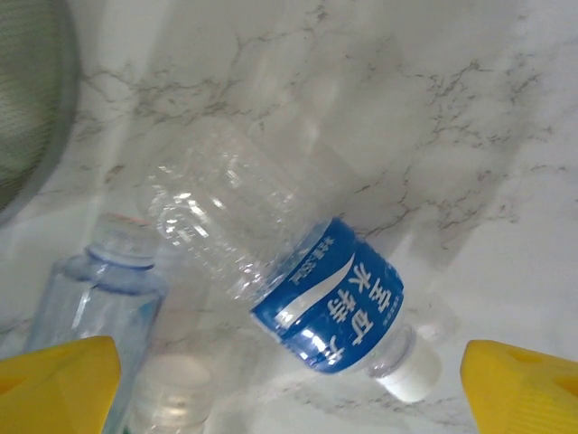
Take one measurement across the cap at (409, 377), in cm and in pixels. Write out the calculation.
Actual span ~ 2.8 cm
Edges: (394, 395), (434, 350)
Span in the image = sqrt((434 - 394)**2 + (395 - 350)**2) = 60 px
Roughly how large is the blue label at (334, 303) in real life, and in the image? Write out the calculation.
Actual span ~ 5.7 cm
Edges: (292, 351), (379, 254)
Span in the image = sqrt((379 - 292)**2 + (351 - 254)**2) = 130 px
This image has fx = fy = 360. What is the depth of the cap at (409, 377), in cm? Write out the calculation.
Depth = focal length * actual span / span in the image = 360 * 2.8 / 60 = 16.8 cm
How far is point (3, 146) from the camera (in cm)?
16.5
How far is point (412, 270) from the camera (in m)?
0.206
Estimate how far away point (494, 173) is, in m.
0.202
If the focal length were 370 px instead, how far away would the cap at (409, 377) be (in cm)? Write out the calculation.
Depth = focal length * actual span / span in the image = 370 * 2.8 / 60 = 17.3 cm
